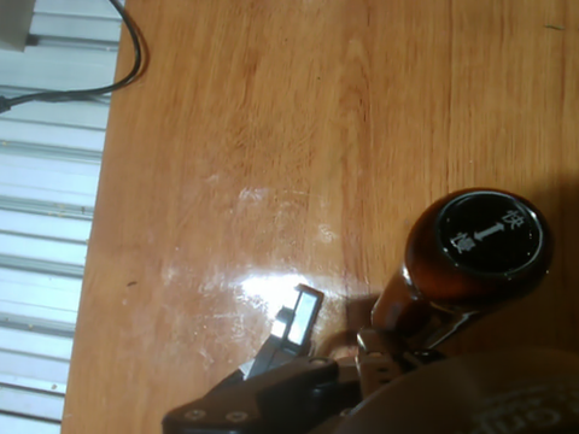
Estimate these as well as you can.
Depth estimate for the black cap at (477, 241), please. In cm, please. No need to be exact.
17

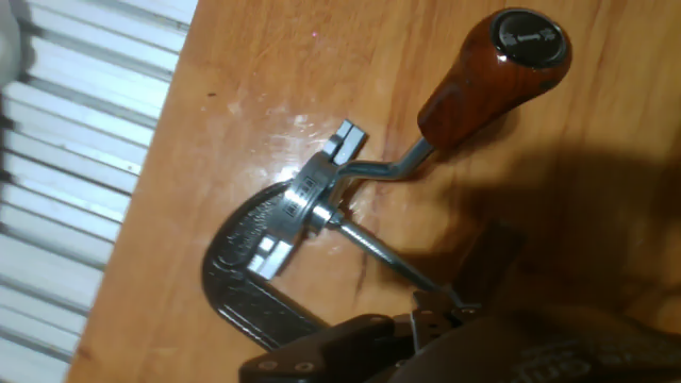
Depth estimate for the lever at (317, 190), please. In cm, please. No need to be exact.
36

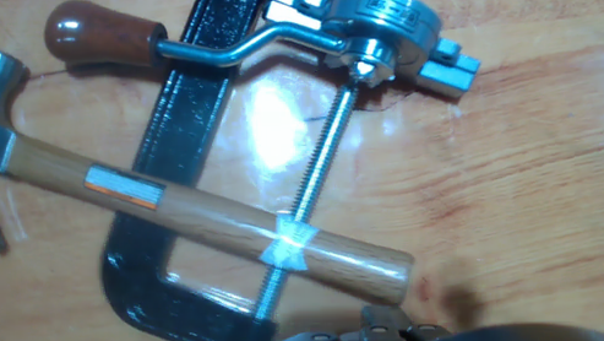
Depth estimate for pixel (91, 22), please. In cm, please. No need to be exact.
36

